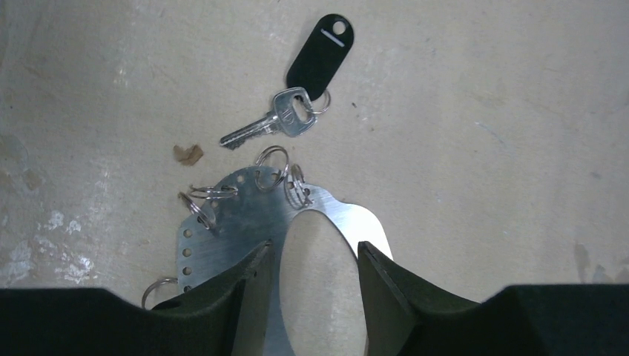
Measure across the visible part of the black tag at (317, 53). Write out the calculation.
Physical size ≈ 2.1 cm
Endpoints: (304, 45), (339, 66)
Size in pixels = √((339 - 304)² + (66 - 45)²) = 41 px
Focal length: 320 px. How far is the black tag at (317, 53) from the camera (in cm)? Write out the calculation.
Distance = focal length × physical size / size in pixels = 320 × 2.1 / 41 = 16.4 cm
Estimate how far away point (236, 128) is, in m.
0.168
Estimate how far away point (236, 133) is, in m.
0.166
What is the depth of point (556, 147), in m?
0.227
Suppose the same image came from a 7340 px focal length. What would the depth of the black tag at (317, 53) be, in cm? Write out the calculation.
Distance = focal length × physical size / size in pixels = 7340 × 2.1 / 41 = 376.0 cm
